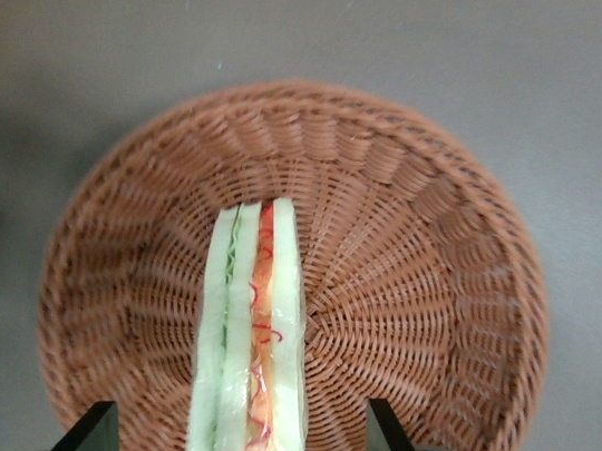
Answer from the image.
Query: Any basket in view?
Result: Yes
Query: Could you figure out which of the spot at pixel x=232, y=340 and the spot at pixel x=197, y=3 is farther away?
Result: The spot at pixel x=197, y=3
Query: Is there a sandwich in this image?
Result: Yes
